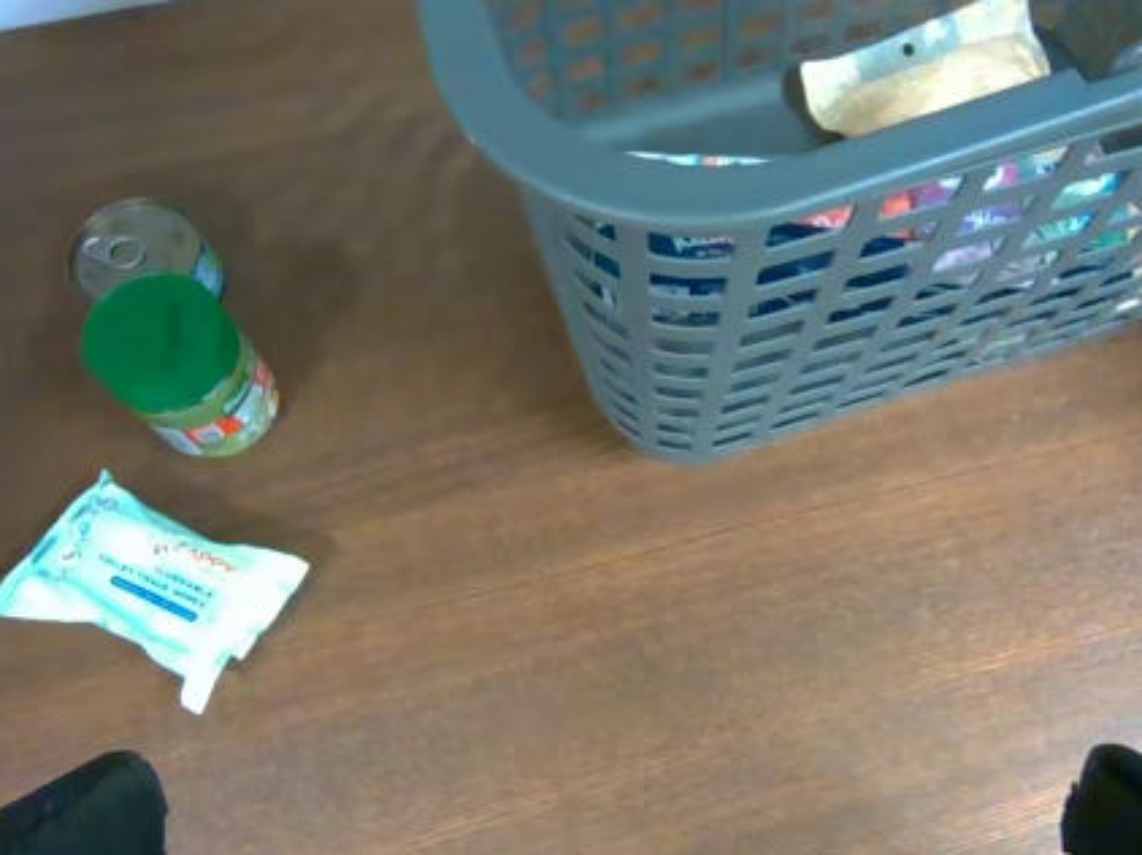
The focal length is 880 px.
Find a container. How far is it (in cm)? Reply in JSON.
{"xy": [171, 355], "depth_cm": 41.4}
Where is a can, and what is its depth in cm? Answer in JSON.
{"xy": [136, 242], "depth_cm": 49.4}
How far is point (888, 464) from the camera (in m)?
0.49
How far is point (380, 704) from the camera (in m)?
0.43
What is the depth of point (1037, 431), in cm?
49.5
